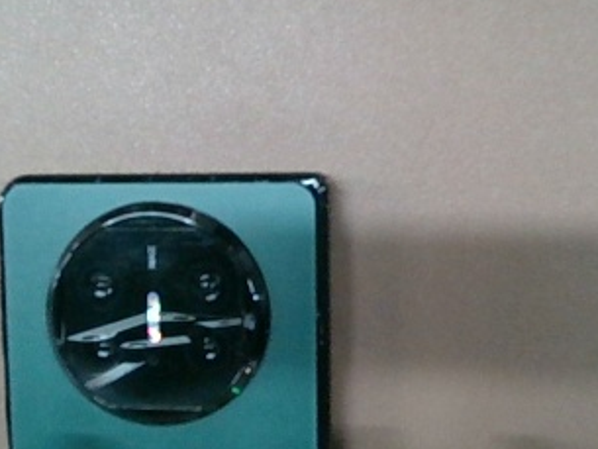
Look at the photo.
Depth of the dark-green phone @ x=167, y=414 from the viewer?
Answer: 0.163 m.
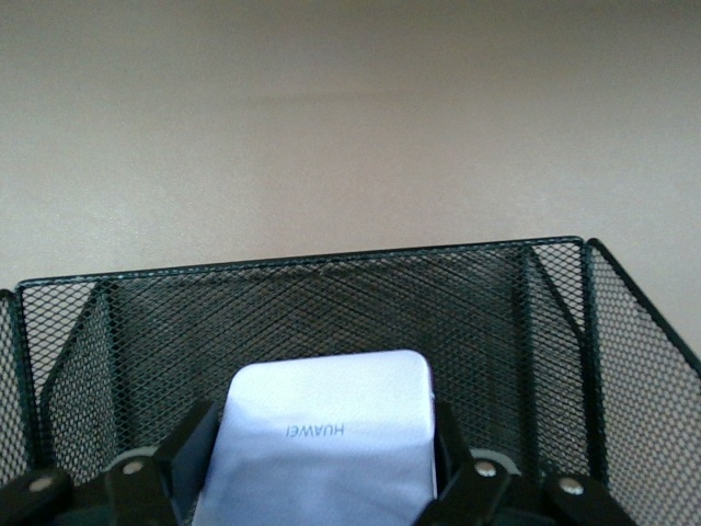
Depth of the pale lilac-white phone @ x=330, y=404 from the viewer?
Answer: 0.135 m.
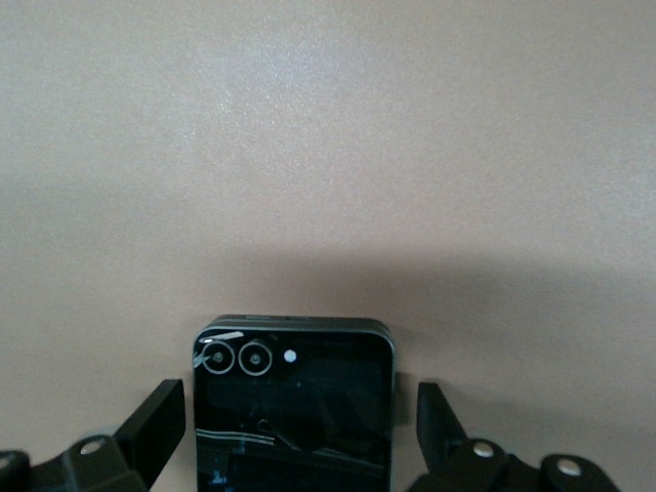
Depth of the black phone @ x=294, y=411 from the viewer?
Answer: 0.137 m.
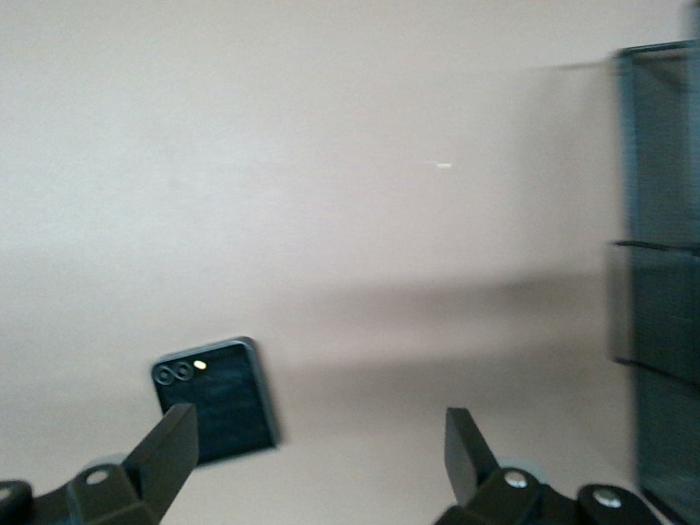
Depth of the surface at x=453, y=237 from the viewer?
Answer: 0.308 m.
